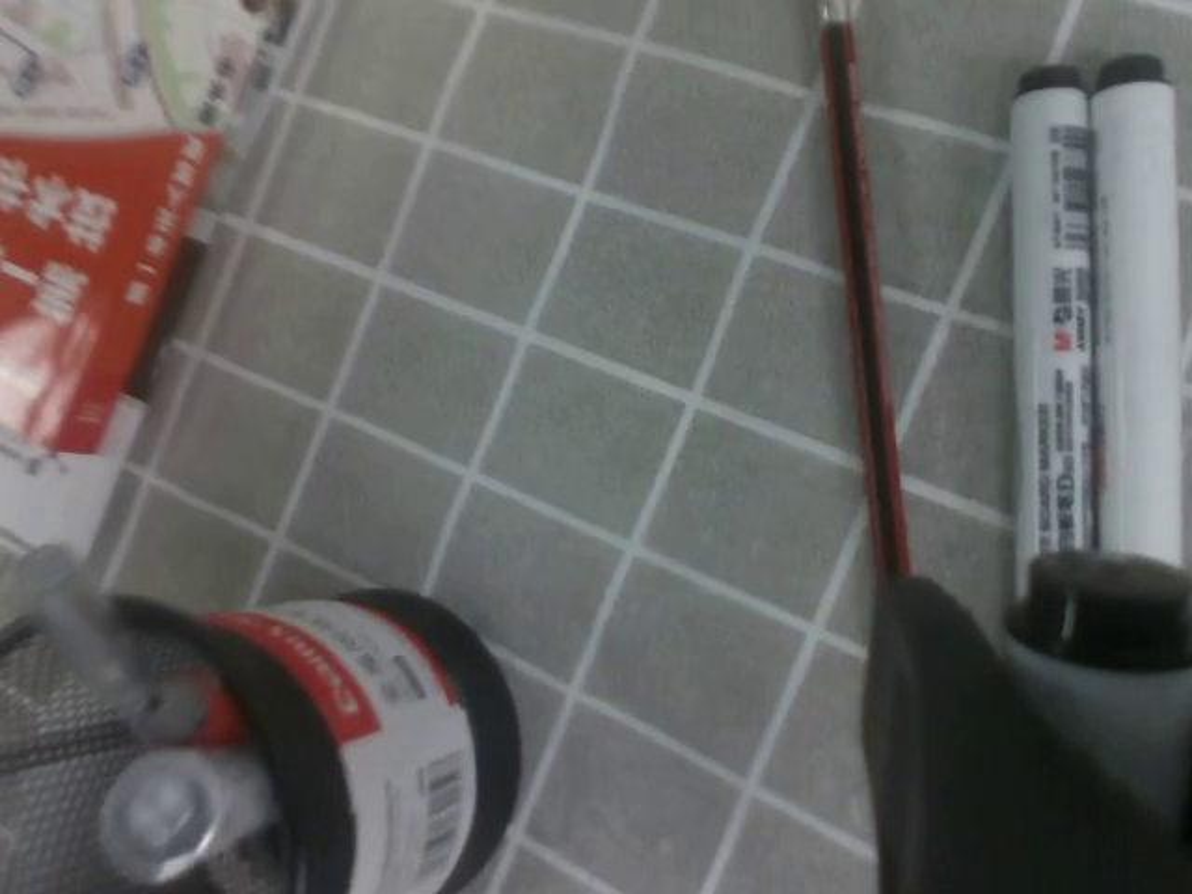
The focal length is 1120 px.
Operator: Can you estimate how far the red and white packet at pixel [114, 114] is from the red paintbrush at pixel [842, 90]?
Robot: The direct distance between the red paintbrush at pixel [842, 90] and the red and white packet at pixel [114, 114] works out to 8.0in.
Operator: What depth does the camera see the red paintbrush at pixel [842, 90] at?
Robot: Along the camera's viewing axis, the red paintbrush at pixel [842, 90] is 10.4in out.
